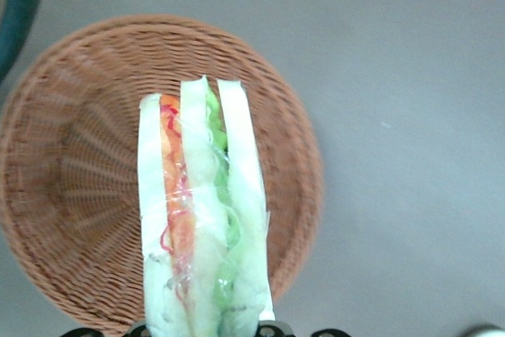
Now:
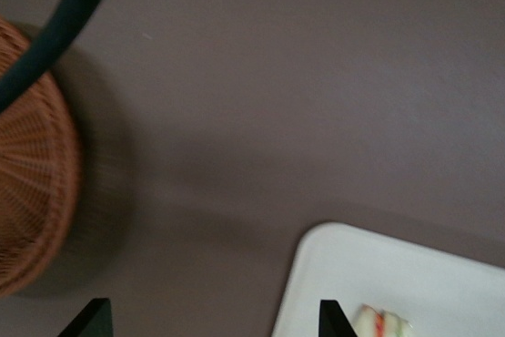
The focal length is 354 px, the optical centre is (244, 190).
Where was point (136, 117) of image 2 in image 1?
[349, 195]
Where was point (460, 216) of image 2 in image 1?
out of view
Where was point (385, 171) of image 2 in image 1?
out of view
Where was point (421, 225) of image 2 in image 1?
out of view
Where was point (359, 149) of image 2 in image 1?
out of view
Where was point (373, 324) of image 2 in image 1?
out of view
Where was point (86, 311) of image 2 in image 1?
on the gripper
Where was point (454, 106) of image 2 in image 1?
out of view
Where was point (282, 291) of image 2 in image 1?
out of view
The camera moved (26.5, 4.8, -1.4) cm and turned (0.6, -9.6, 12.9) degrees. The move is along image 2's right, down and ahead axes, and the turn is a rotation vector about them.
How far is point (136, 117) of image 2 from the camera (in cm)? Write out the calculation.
Match in image 1: (349, 195)
Lens distortion: small
Corrected for the turn = (349, 195) rotated by (-0.6, 9.6, -12.9) degrees = (416, 167)
Parallax in x = 416 - 136 = 280 px
Pixels from centre = 416 - 244 = 172 px
Depth = (focal length · move right - pixels from centre · move ahead) / parallax = (354 · 26.5 - 172 · (-1.4)) / 280 = (9381 - (-240.8)) / 280 = 9621.8 / 280 = 34.4 cm
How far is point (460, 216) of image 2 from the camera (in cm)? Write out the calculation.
Match in image 1: out of view, so can't triangulate
Estimated depth ≈ 30.4 cm
